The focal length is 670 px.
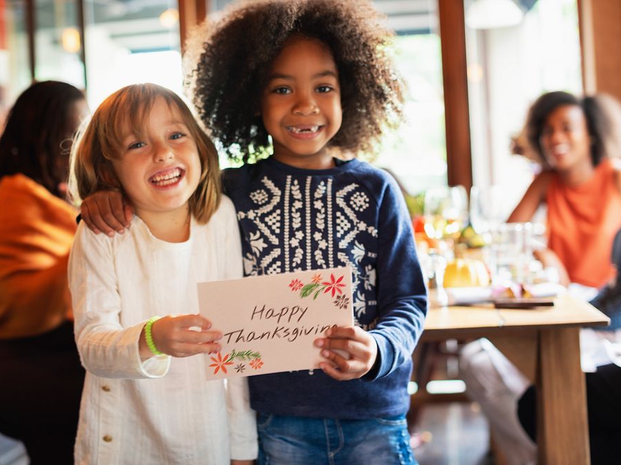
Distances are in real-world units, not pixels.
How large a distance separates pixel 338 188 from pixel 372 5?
0.48 metres

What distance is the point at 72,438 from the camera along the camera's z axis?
1883 millimetres

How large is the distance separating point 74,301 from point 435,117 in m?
3.40

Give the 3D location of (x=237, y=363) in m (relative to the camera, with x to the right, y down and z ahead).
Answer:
(-0.12, 0.22, 1.13)

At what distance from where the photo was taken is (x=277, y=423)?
1349mm

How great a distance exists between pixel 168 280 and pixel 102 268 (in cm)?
12

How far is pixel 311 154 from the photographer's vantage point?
57.1 inches

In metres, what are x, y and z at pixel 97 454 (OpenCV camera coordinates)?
(-0.40, 0.42, 1.26)

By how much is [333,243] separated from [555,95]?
7.04 feet

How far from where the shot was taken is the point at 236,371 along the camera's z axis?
1136mm

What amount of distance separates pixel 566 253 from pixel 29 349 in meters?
2.21

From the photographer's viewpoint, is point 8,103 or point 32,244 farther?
point 8,103

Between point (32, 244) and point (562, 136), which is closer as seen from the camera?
point (32, 244)

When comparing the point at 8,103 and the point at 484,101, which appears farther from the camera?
the point at 484,101

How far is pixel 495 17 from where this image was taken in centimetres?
407

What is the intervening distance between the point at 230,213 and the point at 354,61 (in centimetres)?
46

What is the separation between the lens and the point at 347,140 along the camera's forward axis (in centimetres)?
161

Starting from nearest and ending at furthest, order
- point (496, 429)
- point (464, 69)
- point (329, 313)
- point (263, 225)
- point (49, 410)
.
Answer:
point (329, 313), point (263, 225), point (49, 410), point (496, 429), point (464, 69)

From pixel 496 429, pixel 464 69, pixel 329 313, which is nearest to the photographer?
pixel 329 313

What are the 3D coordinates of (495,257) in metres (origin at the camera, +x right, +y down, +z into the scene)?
(0.58, 0.08, 2.09)

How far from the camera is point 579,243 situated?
2.92m

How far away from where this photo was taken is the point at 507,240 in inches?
80.9

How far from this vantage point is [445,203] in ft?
8.86
